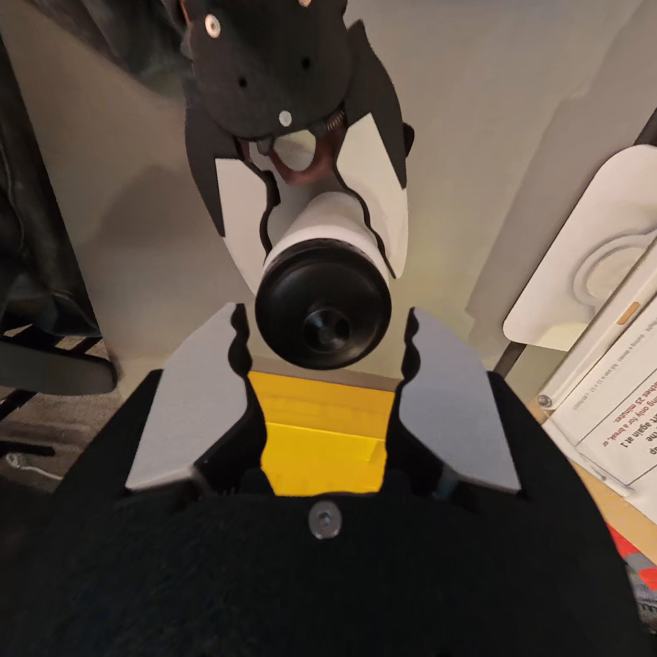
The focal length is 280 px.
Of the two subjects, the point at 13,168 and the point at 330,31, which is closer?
the point at 330,31

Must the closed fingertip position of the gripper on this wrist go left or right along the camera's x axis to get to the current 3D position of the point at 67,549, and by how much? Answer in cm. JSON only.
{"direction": "left", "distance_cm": 4.5}

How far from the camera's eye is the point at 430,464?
0.210 feet

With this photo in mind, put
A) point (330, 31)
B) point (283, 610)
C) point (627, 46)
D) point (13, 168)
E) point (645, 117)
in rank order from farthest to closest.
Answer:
point (13, 168) > point (645, 117) > point (627, 46) > point (330, 31) > point (283, 610)

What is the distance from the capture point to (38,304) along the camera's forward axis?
0.41 metres

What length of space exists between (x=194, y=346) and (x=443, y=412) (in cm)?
8.2

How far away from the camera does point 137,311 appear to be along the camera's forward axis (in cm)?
37.9

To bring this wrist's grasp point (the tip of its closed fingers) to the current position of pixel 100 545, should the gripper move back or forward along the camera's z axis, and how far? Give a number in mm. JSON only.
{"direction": "back", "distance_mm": 94}

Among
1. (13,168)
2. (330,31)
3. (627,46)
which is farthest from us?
(13,168)

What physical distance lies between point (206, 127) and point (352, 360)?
0.14 m

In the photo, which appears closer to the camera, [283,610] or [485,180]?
[283,610]

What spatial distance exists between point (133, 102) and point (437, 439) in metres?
0.37

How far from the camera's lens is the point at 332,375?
42.6 cm

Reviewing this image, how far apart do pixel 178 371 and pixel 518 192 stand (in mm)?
351

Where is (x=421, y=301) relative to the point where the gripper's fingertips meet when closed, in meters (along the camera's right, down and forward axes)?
(0.120, -0.025, 0.212)

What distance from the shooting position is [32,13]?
0.755 feet

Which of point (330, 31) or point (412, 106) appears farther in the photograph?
point (412, 106)

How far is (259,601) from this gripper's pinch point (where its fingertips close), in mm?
115

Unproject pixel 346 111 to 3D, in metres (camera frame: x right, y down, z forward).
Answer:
(0.009, -0.107, 0.136)

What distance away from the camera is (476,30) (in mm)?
225

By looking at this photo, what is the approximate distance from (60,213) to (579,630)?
513mm

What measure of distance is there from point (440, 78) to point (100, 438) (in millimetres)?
339

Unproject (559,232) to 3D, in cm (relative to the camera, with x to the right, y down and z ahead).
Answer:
(25.2, -10.5, 30.0)

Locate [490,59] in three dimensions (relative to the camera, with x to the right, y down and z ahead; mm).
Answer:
(138, -228, 234)

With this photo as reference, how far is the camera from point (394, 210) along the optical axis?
0.520ft

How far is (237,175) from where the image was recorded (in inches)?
5.81

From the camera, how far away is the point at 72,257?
0.39 m
